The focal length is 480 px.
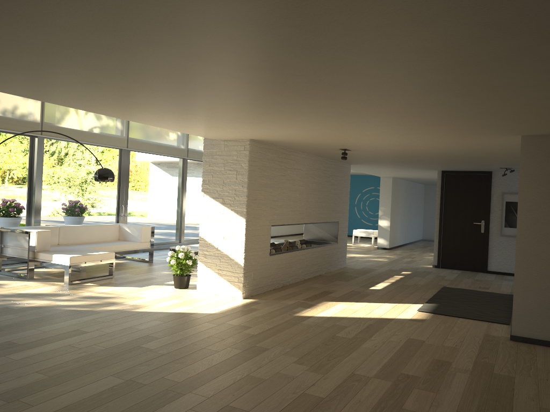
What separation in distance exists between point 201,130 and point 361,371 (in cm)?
303

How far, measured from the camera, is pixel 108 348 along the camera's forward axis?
3.75 m

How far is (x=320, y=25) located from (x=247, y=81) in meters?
1.06

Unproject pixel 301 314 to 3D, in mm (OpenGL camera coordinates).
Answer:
(282, -1245, -5160)

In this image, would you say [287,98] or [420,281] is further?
[420,281]

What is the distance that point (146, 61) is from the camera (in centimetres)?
257

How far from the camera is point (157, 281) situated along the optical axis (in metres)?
6.70

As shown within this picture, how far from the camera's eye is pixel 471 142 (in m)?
5.16

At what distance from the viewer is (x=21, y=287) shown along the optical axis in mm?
5887

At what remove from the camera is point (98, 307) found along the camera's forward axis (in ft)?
16.6

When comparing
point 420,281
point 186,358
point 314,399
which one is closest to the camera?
point 314,399

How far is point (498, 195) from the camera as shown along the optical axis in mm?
9027

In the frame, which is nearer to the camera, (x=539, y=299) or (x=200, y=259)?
(x=539, y=299)

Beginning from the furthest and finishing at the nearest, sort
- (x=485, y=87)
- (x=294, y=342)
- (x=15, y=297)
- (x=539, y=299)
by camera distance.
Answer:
(x=15, y=297) → (x=539, y=299) → (x=294, y=342) → (x=485, y=87)

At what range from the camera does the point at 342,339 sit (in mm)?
4309

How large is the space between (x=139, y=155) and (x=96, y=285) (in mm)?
4162

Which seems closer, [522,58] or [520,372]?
[522,58]

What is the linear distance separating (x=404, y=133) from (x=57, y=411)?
376 centimetres

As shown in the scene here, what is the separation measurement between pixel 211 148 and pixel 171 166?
16.1 feet

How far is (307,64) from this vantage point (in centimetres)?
248

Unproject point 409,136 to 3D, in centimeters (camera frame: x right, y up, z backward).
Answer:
(139, 66, -494)

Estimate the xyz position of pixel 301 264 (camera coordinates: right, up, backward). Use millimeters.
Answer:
(397, -989, -7250)

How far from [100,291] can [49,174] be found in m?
3.09
